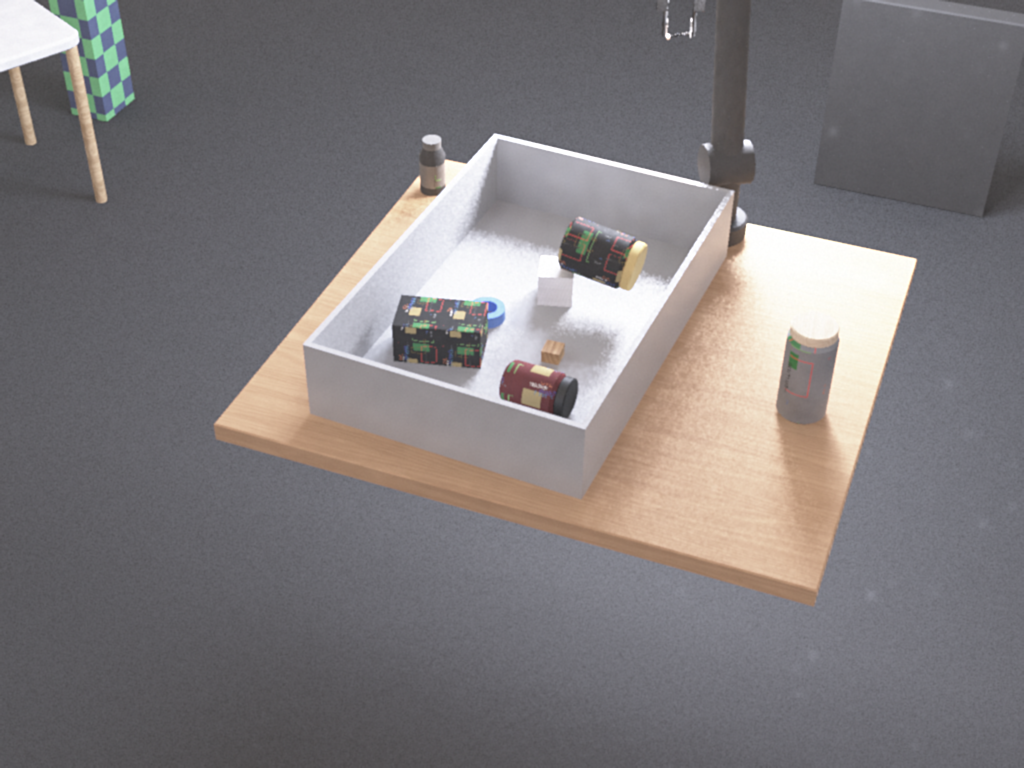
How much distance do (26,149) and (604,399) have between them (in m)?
2.614

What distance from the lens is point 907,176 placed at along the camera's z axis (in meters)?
3.718

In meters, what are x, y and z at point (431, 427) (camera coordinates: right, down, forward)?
(-0.105, 0.057, 1.910)

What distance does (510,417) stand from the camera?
1.837 metres

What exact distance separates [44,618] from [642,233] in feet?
4.259

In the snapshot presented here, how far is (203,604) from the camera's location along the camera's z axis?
8.848 feet

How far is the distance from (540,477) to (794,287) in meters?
0.592

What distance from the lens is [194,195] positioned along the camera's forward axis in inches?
148.29

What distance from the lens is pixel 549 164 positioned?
7.616 feet

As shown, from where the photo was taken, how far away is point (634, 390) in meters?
1.975

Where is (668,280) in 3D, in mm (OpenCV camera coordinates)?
(239, -158, 2237)

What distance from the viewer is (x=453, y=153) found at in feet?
12.917

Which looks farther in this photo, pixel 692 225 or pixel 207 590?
pixel 207 590

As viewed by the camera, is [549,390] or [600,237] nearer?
[549,390]

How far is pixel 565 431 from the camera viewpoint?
5.943 ft

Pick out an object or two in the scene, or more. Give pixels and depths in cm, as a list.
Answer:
- jar (808, 367): 191.7 cm
- cube (554, 284): 216.0 cm

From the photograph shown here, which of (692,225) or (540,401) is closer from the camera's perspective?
(540,401)

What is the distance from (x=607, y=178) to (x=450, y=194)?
0.255 metres
